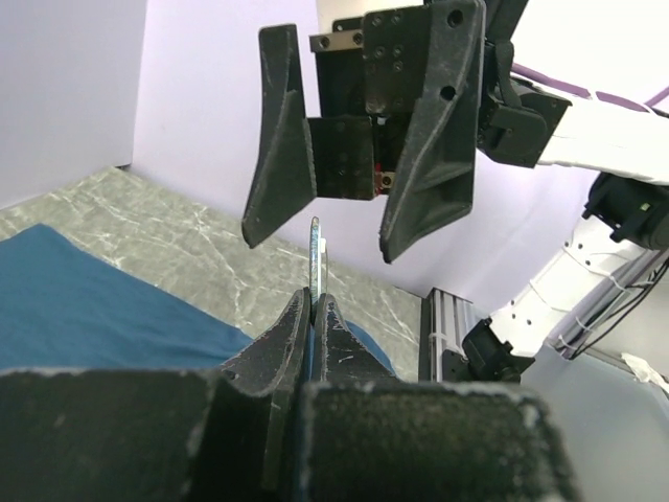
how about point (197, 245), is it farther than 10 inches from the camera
yes
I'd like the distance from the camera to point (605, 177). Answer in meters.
0.454 meters
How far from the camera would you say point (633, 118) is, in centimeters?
34.7 centimeters
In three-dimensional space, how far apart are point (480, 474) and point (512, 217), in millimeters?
831 millimeters
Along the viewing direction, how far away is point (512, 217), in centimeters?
78.4 centimeters
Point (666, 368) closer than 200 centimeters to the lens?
yes
